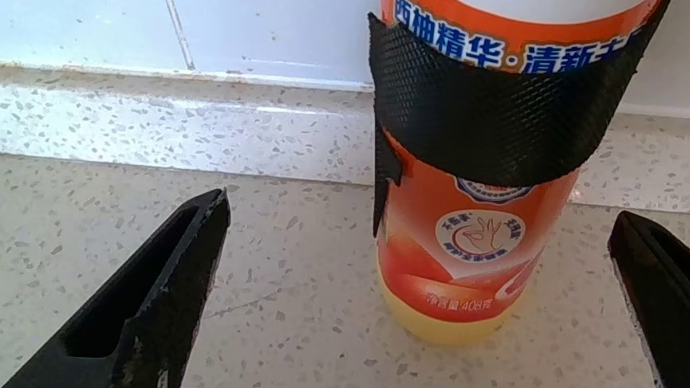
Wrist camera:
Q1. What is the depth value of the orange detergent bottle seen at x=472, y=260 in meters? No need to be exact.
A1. 0.14

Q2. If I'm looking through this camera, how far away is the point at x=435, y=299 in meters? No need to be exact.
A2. 0.16

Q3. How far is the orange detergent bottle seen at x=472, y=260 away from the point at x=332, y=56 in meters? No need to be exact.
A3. 0.11

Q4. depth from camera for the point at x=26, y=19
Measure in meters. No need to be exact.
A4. 0.22

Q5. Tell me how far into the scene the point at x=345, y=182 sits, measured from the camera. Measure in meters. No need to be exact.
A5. 0.24

